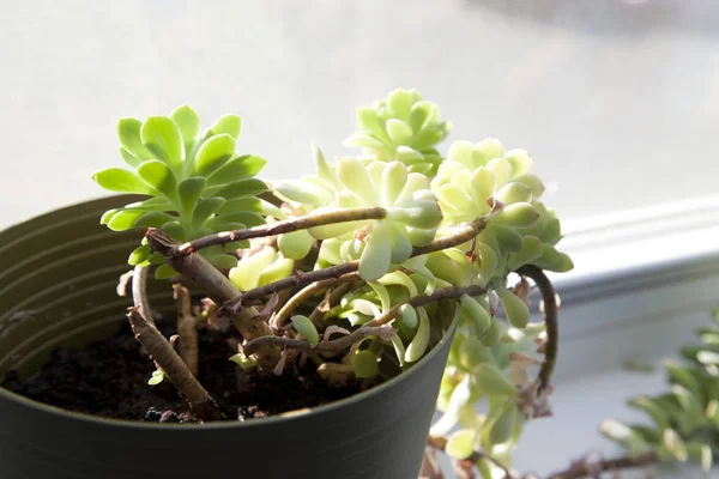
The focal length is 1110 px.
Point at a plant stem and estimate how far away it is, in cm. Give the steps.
Pixel: (350, 266)
Endpoints: (223, 307), (484, 225)
Size in the image = √((484 - 223)² + (307 - 225)²) = 274 px
Physical size ≈ 8.2 cm
Depth = focal length × physical size / size in the image = 1110 × 8.2 / 274 = 33.2 cm
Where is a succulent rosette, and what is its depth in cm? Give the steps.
Pixel: (185, 182)
Endpoints: (120, 153), (264, 219)
Size in the image = √((264 - 120)² + (219 - 153)²) = 158 px
Physical size ≈ 4.8 cm
Depth = focal length × physical size / size in the image = 1110 × 4.8 / 158 = 33.7 cm
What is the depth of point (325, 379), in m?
0.37
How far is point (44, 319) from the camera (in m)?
0.40
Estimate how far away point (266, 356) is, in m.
0.35
